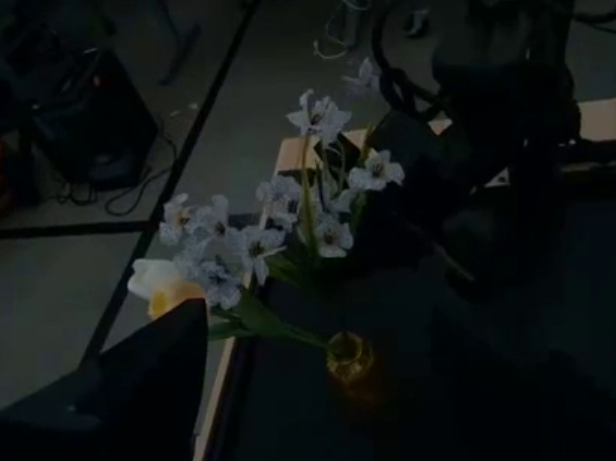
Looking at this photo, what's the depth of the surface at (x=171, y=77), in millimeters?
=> 3096 millimeters
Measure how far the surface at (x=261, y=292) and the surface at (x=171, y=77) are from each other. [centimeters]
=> 276.1 centimeters
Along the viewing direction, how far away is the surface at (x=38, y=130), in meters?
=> 2.256 meters
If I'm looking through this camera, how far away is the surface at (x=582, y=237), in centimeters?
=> 61.7 centimeters
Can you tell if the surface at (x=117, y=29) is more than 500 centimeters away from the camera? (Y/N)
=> N
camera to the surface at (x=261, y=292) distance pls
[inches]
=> 27.2 inches
